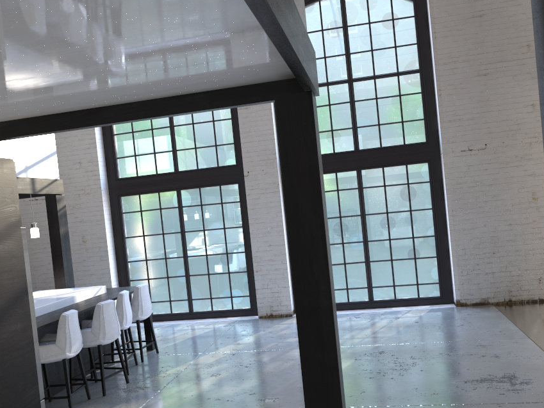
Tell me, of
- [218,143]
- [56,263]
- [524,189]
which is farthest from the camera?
[218,143]

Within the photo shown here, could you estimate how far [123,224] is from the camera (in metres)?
9.76

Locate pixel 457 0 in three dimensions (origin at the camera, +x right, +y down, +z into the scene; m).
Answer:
(2.68, -2.94, 8.46)

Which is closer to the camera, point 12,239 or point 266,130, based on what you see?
point 12,239

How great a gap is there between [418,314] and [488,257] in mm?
1351

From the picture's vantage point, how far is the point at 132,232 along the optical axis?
974 cm

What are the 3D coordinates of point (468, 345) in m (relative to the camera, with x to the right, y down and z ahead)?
(2.18, 1.57, 6.31)

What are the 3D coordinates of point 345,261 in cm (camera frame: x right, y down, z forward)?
(118, 92, 910)

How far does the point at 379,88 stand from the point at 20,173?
17.7 feet

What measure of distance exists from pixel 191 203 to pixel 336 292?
282 centimetres

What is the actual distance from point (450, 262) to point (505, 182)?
143 cm

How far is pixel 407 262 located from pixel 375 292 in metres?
0.68

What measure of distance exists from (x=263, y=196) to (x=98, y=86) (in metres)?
6.76

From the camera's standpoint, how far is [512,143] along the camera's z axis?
27.4ft

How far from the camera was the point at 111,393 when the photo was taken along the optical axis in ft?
18.8

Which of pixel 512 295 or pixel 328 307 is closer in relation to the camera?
pixel 328 307

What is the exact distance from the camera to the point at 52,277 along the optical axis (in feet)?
31.8

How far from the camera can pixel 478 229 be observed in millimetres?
8431

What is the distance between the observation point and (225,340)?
25.2 ft

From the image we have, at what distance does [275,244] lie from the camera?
8.98 metres

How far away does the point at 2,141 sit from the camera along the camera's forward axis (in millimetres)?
6397

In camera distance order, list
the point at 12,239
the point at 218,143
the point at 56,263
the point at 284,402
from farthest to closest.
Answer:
the point at 218,143 → the point at 56,263 → the point at 284,402 → the point at 12,239

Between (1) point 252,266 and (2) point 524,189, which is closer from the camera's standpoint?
(2) point 524,189
